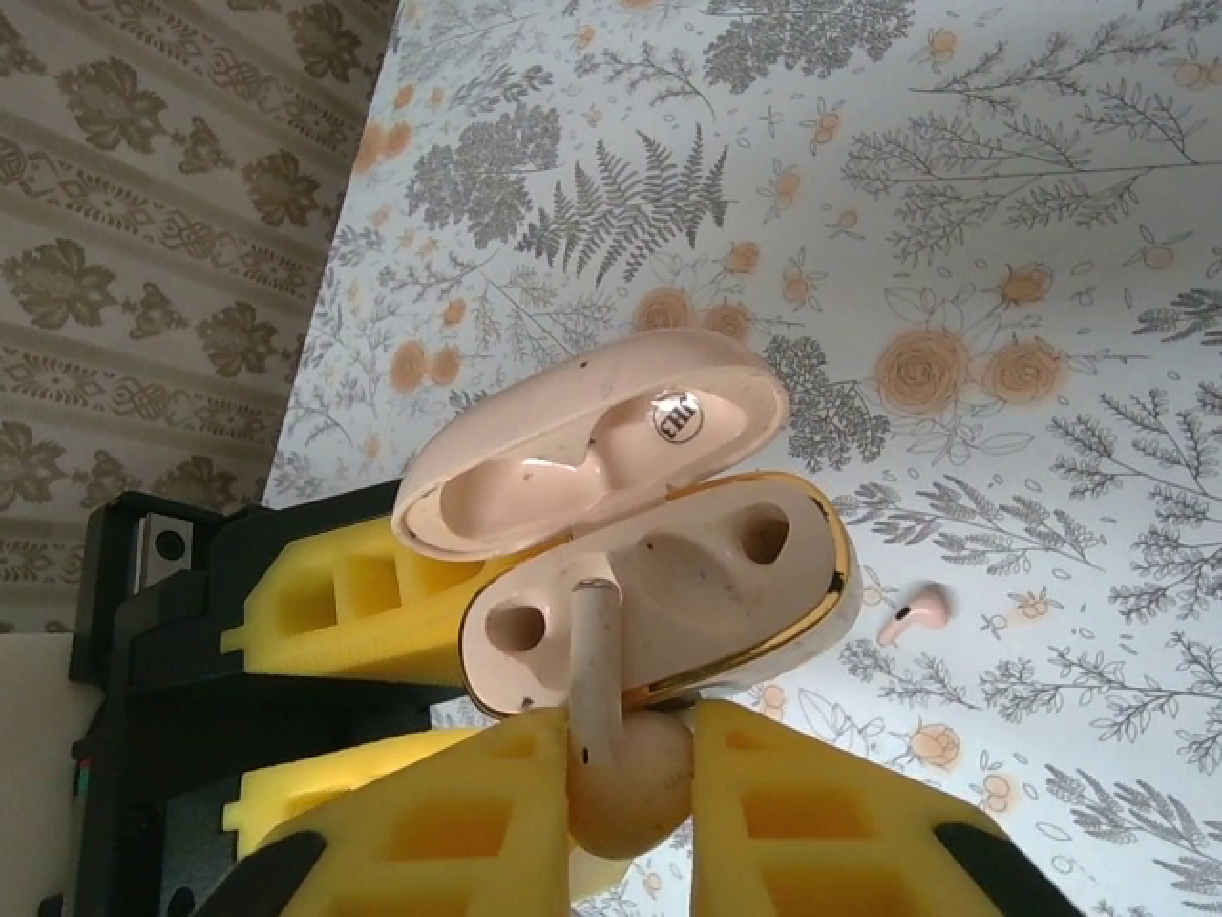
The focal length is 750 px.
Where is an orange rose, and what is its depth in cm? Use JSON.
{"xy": [923, 367], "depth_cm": 33.9}
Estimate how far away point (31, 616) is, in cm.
57.7
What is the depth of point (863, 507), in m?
0.343
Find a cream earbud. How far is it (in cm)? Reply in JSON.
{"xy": [631, 763], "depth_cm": 8.4}
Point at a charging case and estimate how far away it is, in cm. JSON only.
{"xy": [583, 469], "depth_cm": 10.0}
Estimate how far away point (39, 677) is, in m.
0.122
